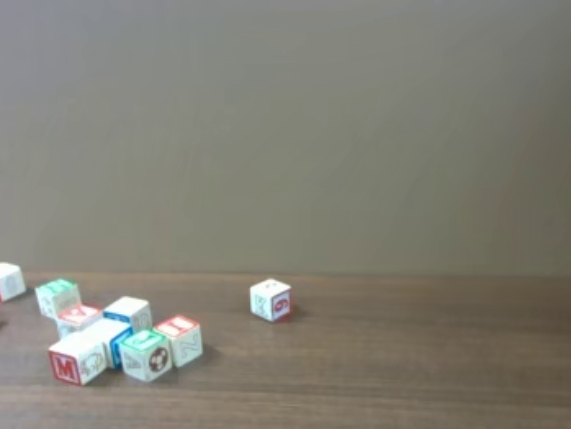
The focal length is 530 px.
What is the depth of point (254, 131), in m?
0.574
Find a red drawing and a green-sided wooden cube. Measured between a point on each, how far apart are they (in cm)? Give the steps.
Red drawing: pixel (64, 365), depth ≈ 42.8 cm
Green-sided wooden cube: pixel (144, 346), depth ≈ 42.9 cm
Offset in the image plane ≈ 6.7 cm
Depth offset = 42.9 − 42.8 = 0.1 cm
Total distance = √(offset in the image plane² + depth offset²) = √(6.7² + 0.1²) = 6.7 cm
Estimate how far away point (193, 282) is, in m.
0.612
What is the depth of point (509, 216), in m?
0.612
